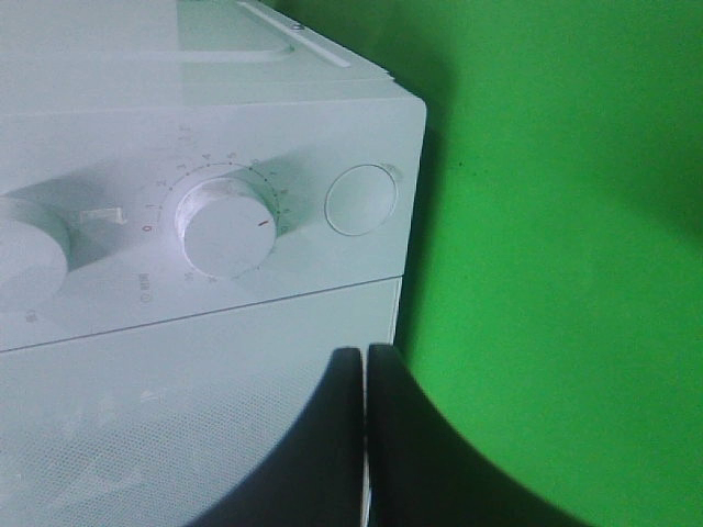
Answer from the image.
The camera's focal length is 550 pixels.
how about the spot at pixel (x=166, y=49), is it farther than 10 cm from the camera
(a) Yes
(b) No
a
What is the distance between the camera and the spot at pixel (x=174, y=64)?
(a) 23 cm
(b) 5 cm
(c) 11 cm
a
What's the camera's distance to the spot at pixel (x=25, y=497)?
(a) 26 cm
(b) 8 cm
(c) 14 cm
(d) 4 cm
a
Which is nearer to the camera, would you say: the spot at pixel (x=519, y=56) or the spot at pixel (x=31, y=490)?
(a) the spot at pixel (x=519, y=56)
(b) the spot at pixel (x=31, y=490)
a
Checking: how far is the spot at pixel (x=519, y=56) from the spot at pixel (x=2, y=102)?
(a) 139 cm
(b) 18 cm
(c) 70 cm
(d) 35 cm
b
